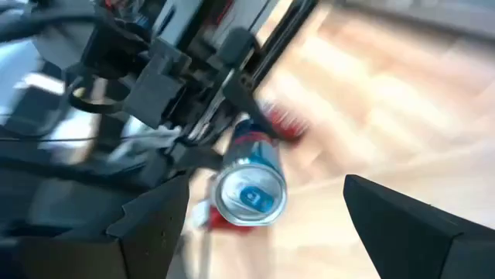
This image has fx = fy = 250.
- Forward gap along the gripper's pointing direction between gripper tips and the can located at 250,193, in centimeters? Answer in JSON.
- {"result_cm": 5.6}
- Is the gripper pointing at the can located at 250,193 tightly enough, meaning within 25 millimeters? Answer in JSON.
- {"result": false}
